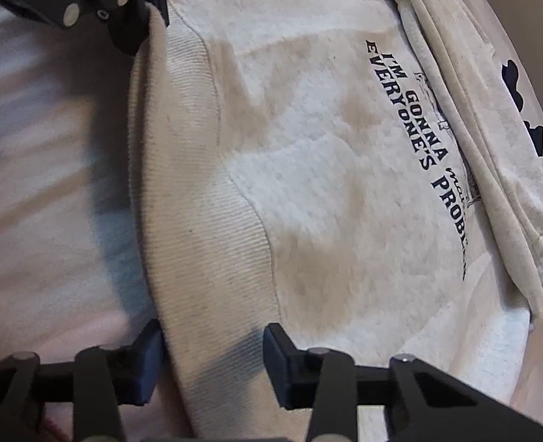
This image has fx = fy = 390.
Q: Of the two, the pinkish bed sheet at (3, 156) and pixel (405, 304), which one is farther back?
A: pixel (405, 304)
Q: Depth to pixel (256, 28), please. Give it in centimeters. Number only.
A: 22.8
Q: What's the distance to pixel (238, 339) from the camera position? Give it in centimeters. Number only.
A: 14.8
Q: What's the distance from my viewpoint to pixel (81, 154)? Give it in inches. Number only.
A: 6.1
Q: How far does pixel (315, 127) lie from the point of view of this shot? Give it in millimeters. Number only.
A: 235
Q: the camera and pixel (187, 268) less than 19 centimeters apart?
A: yep
